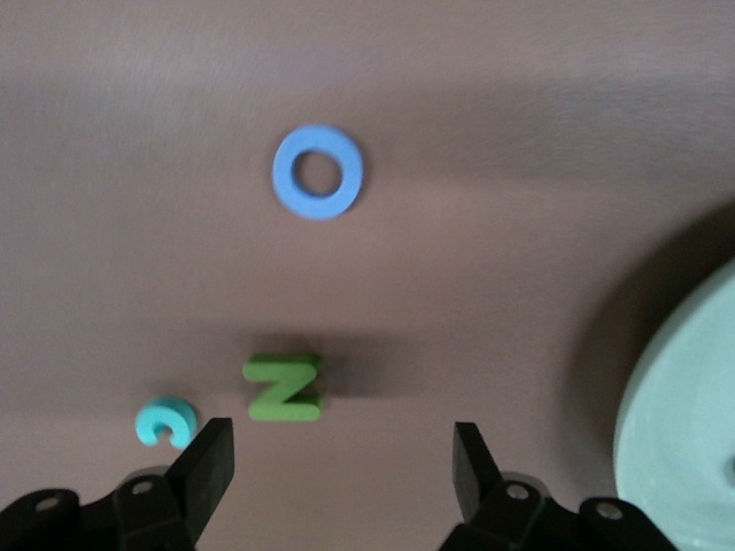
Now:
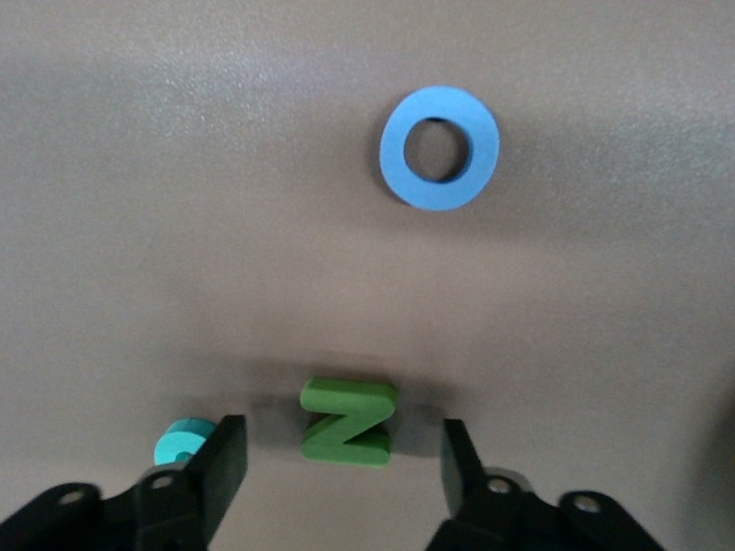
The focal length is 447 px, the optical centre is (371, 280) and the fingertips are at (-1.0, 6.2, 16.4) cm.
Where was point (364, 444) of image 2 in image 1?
[298, 402]
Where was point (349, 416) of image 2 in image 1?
[283, 381]
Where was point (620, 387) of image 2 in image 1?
[491, 338]
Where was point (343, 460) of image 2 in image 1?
[284, 417]
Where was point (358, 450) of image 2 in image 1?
[294, 407]
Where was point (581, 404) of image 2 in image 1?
[463, 352]
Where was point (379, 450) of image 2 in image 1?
[311, 405]
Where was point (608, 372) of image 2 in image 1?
[480, 326]
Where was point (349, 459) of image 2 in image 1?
[288, 416]
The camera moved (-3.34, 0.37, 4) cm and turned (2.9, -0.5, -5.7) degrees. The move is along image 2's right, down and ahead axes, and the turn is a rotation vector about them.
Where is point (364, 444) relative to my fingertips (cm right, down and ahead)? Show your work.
Same point in image 1: (298, 402)
Lens distortion: small
With the camera's turn undone = (298, 402) rotated by (-2.9, 0.5, 5.7) degrees = (288, 419)
Disparity in x = 288 - 364 = -76 px
Pixels from centre = 288 - 371 = -83 px
Depth = (focal length * move right - pixels from centre * move ahead) / disparity = (447 * (-3.34) - (-83) * 4) / (-76) = (-1492.98 - (-332)) / (-76) = -1160.98 / (-76) = 15.3 cm
Right of the camera = (x - centre x) * depth / focal length = (364 - 371) * 15.3 / 447 = -0.2 cm
Down from the camera = (y - centre y) * depth / focal length = (444 - 280) * 15.3 / 447 = 5.6 cm
From the fingertips = (right, down, depth) - fingertips = (-0.2, 5.6, 15.3) - (-1.0, 6.2, 16.4) = (0.8, -0.6, -1.1) cm
Is that point where the fingertips would close? yes
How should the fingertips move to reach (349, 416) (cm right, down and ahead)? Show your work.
Same point in image 1: (283, 381)
Lens distortion: small
With the camera's turn undone = (283, 381) rotated by (-2.9, 0.5, 5.7) degrees = (275, 396)
Disparity in x = 275 - 349 = -74 px
Pixels from centre = 275 - 371 = -96 px
Depth = (focal length * move right - pixels from centre * move ahead) / disparity = (447 * (-3.34) - (-96) * 4) / (-74) = (-1492.98 - (-384)) / (-74) = -1108.98 / (-74) = 15.0 cm
Right of the camera = (x - centre x) * depth / focal length = (349 - 371) * 15.0 / 447 = -0.7 cm
Down from the camera = (y - centre y) * depth / focal length = (416 - 280) * 15.0 / 447 = 4.6 cm
From the fingertips = (right, down, depth) - fingertips = (-0.7, 4.6, 15.0) - (-1.0, 6.2, 16.4) = (0.3, -1.6, -1.4) cm
Is that point where the fingertips would close? maybe
